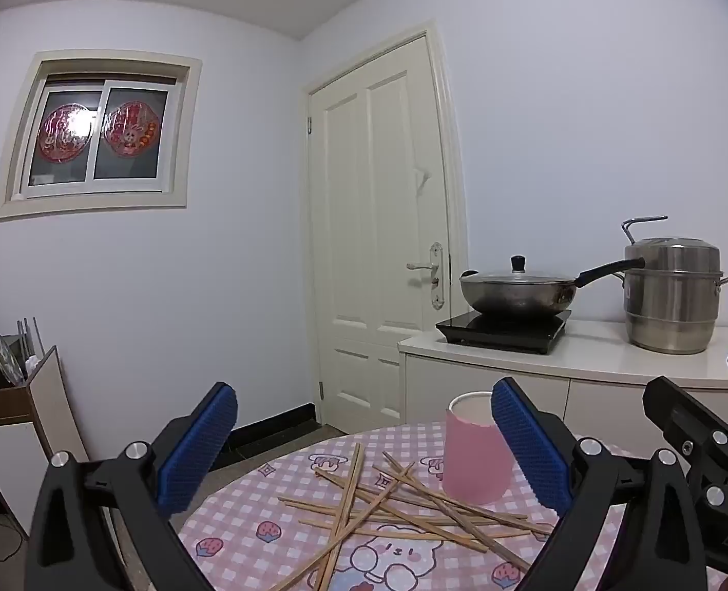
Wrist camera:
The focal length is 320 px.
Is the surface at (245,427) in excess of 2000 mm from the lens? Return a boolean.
False
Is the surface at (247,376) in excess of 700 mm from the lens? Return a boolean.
True
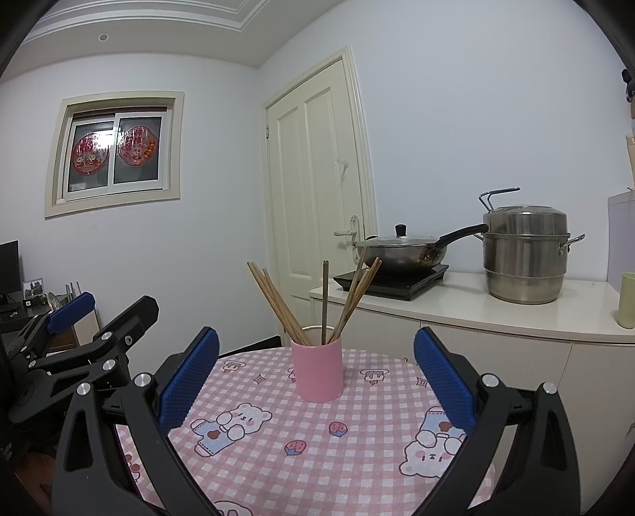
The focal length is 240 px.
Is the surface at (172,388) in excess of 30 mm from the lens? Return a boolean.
True
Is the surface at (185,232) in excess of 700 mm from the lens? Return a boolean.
True
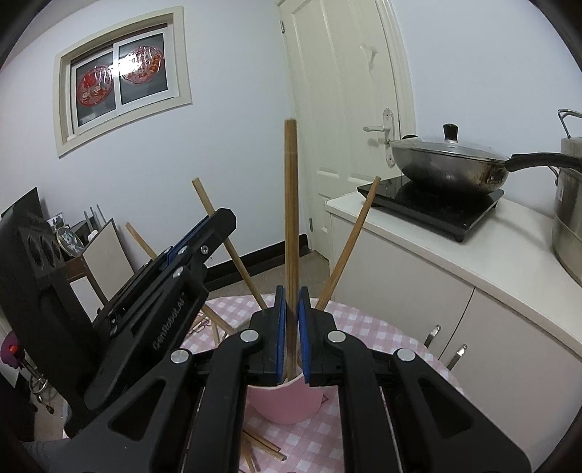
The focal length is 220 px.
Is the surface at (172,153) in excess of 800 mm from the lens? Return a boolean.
True
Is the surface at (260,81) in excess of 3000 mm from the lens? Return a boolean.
False
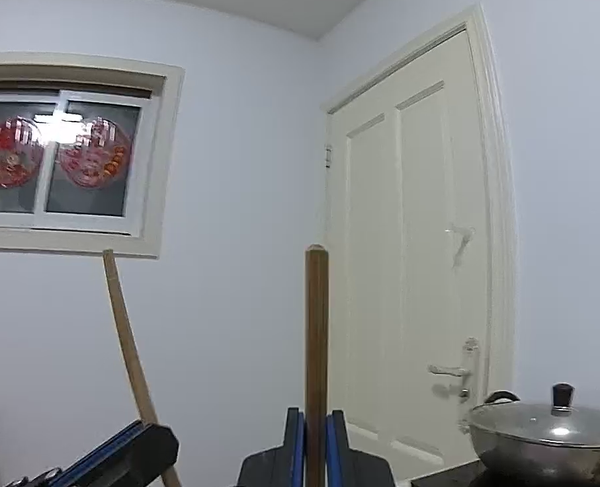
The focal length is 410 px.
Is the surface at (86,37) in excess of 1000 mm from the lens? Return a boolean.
True
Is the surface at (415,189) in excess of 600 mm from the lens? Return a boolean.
True
